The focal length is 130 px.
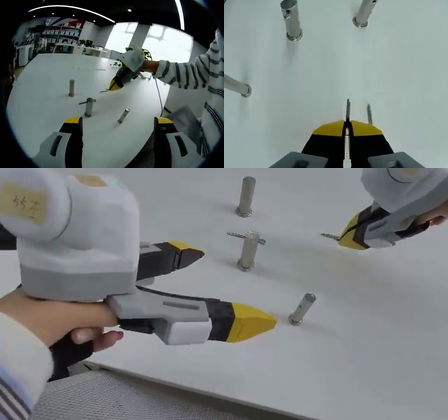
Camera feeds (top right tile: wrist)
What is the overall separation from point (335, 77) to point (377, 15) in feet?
0.47

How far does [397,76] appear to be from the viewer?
0.18 meters

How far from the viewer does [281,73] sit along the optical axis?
16.1 centimetres

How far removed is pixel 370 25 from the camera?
0.20 meters

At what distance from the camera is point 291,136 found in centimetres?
14.6

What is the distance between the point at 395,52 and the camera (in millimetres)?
194

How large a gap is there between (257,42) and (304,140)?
0.15 meters

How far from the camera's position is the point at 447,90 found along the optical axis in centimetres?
19.6

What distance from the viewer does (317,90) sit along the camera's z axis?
0.16 meters

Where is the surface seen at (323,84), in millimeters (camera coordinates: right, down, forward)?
(-15, 1, 166)

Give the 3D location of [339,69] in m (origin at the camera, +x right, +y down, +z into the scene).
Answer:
(0.005, -0.019, 0.174)

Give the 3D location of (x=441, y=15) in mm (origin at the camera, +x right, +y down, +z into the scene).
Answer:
(328, -193, 260)

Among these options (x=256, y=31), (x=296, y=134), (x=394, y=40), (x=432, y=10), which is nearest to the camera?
(x=296, y=134)

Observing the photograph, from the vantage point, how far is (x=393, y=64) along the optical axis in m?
0.19

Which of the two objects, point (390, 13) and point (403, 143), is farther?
point (390, 13)

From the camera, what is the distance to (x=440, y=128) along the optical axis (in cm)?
17.5

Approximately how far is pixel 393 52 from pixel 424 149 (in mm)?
177

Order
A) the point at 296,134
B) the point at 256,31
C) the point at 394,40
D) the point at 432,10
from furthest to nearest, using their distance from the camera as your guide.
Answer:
the point at 432,10 → the point at 394,40 → the point at 256,31 → the point at 296,134

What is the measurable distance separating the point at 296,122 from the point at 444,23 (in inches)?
16.80

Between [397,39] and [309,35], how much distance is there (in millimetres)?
149

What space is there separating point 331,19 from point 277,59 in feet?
0.34

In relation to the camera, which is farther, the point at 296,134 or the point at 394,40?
the point at 394,40

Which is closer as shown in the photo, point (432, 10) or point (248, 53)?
point (248, 53)
